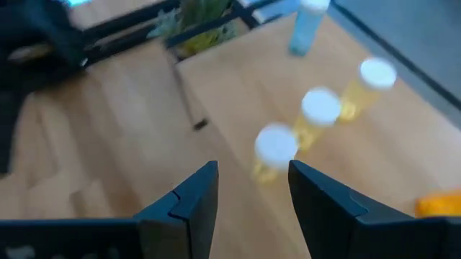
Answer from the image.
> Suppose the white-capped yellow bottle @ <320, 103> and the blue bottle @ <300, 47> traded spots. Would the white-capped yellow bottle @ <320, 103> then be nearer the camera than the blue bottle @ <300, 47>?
No
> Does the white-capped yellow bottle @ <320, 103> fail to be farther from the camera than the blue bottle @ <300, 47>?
Yes
